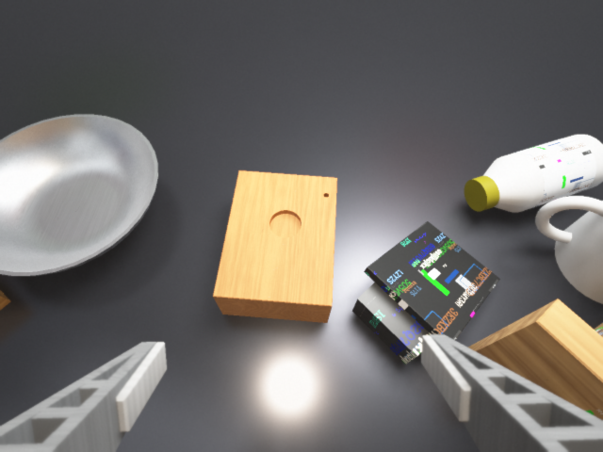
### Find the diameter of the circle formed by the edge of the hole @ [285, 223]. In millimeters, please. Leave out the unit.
26

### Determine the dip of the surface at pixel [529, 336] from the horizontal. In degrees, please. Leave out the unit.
90

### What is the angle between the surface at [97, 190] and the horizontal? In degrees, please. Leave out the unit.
0

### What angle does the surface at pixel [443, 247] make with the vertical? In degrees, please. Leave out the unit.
68

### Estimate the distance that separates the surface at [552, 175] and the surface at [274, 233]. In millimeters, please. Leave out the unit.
244

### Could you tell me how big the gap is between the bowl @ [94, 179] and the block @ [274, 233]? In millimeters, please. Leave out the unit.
68

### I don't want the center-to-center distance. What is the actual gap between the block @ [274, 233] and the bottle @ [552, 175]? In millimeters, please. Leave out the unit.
121

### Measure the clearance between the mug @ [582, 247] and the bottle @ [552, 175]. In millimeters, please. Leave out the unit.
12

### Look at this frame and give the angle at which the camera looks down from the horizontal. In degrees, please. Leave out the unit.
60

